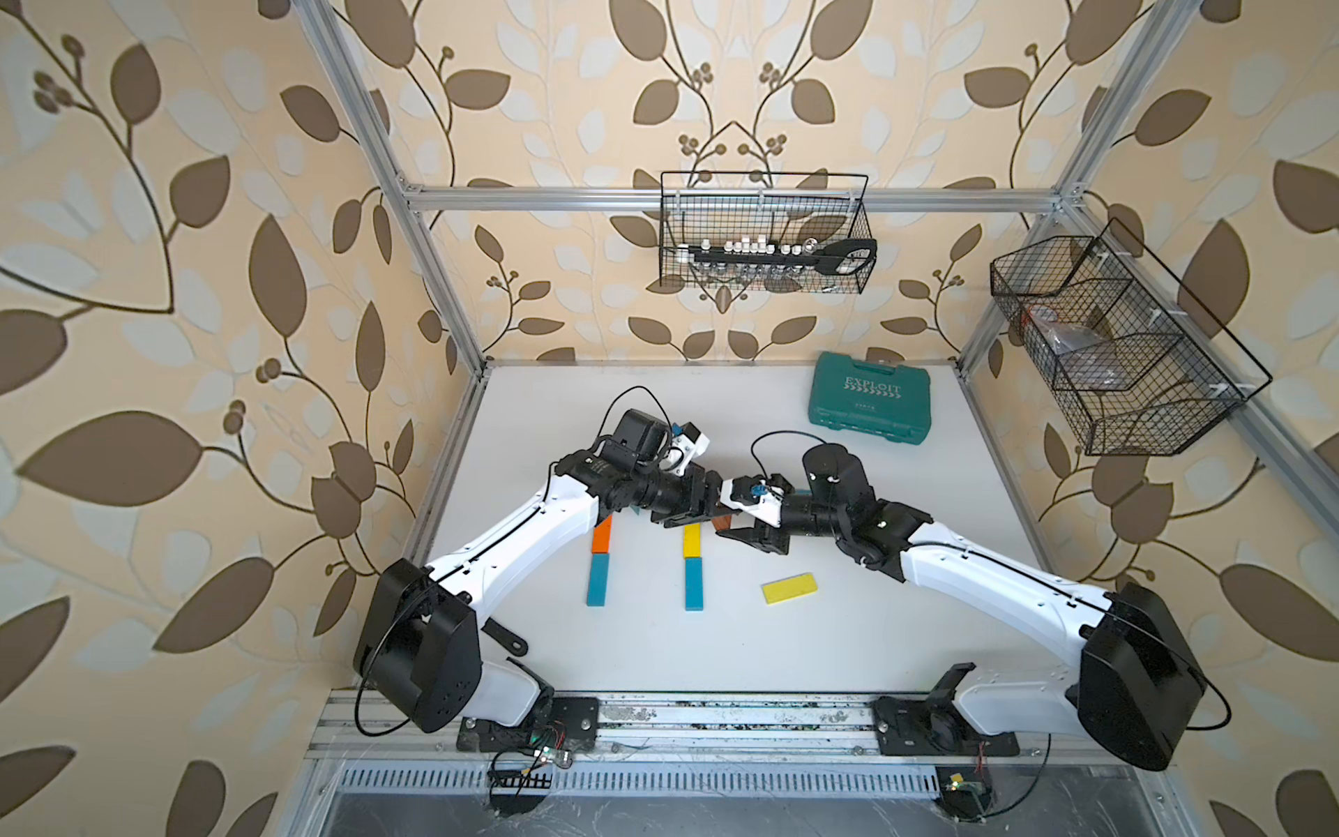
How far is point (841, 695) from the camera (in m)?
0.784
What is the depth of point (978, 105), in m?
0.830
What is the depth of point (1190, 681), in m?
0.438
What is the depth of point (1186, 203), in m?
0.705
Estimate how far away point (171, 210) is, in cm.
54.6
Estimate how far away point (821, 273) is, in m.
0.916
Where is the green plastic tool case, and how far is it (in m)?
(846, 394), 1.110 m
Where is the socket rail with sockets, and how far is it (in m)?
(752, 255), 0.835 m
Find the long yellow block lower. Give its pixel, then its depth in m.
(791, 587), 0.891 m
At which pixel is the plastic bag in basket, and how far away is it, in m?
(1079, 356), 0.712 m
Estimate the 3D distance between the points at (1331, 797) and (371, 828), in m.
1.130
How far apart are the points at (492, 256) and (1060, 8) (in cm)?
101.9
